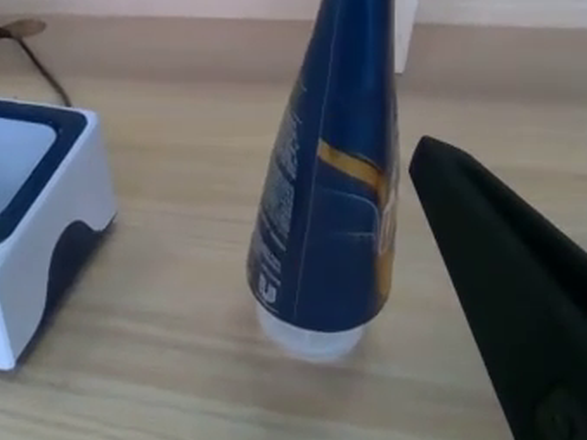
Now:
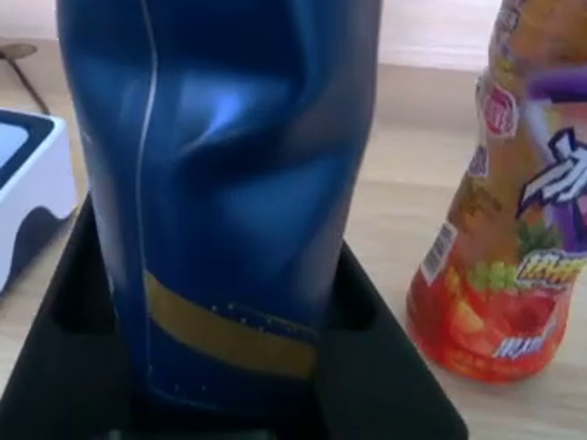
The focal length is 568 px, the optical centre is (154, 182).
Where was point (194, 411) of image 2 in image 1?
moved
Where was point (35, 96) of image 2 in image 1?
[51, 81]
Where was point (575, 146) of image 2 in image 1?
out of view
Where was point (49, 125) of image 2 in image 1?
[81, 121]
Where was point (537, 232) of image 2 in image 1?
out of view
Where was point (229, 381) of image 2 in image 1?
moved
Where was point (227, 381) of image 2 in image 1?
moved
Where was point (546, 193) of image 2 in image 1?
out of view
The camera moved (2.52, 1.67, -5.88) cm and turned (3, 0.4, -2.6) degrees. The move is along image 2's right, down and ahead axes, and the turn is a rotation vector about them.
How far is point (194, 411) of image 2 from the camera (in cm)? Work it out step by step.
In image 1: it moved, so can't triangulate
Estimated depth ~ 7.0 cm
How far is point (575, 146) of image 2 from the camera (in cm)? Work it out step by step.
In image 1: out of view, so can't triangulate
Estimated depth ~ 19.2 cm
